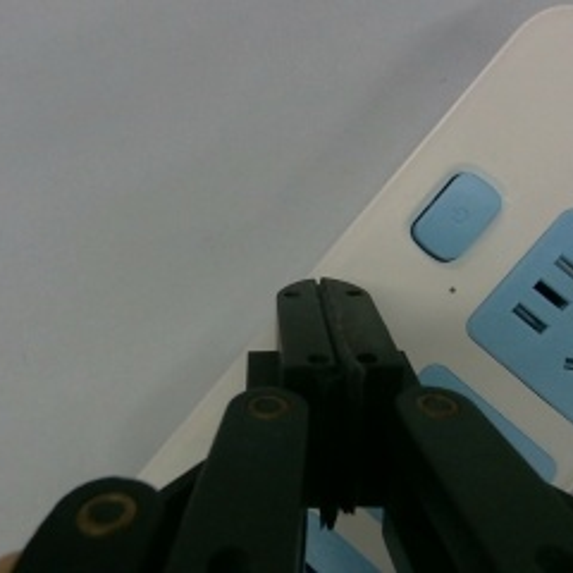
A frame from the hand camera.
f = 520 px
Horizontally in the image, is the power strip on the left or the right of the small blue switch button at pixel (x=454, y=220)?
right

Hey, quick question: would the small blue switch button be narrow enough for the gripper if the fingers open to 0.026 m? (Y/N)
Y

